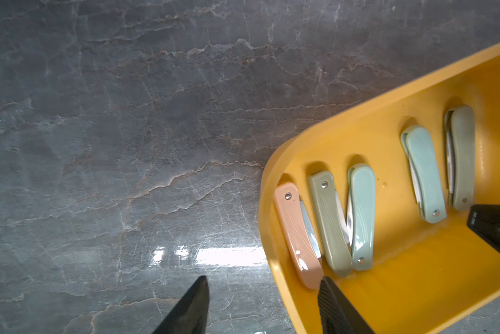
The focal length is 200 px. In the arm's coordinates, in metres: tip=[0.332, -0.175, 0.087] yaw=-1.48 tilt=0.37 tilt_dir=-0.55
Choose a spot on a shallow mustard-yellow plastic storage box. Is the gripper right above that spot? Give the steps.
Shallow mustard-yellow plastic storage box: pixel (438, 273)
Going straight down, the gripper lands at: (240, 221)
Error right in the picture ≈ 0.166 m
Error up in the picture ≈ -0.043 m
Picture right, in the arm's axes = (cos(yaw), sin(yaw)) = (cos(-1.48), sin(-1.48)) = (0.091, -0.996)
Picture up, in the arm's axes = (-sin(yaw), cos(yaw)) = (0.996, 0.091)
Move = error right · picture right + error up · picture up = 0.166 · (0.091, -0.996) + (-0.043) · (0.996, 0.091) = (-0.028, -0.169) m
Goal = tip + move = (0.332, -0.175) + (-0.028, -0.169) = (0.304, -0.344) m
Length of the move = √((-0.028)² + (-0.169)²) = 0.171 m
Lined up (within 0.02 m)? 0.171 ≥ 0.02, so no
